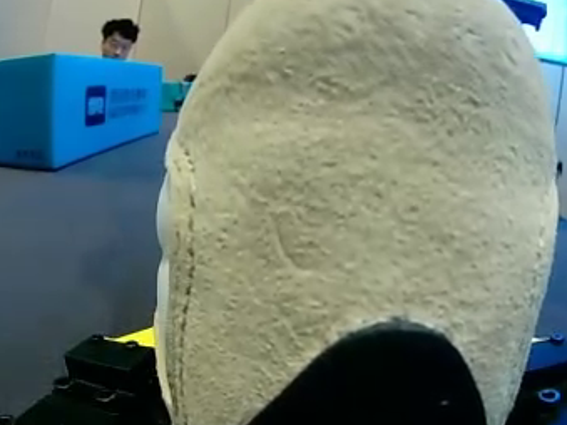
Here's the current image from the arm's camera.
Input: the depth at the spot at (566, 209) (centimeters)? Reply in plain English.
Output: From the lens, the spot at (566, 209) is about 191.6 cm away.
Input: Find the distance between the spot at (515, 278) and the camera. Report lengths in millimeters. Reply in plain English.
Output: The depth of the spot at (515, 278) is 45 mm.
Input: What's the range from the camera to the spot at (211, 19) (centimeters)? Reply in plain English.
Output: The camera sees the spot at (211, 19) at a depth of 226.3 cm.
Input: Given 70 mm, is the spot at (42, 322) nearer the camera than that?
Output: No.
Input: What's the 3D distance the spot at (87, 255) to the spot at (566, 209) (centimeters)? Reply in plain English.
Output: Straight-line distance, the spot at (87, 255) to the spot at (566, 209): 271.3 cm.
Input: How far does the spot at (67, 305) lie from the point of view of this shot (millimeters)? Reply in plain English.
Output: The range from the camera to the spot at (67, 305) is 151 mm.
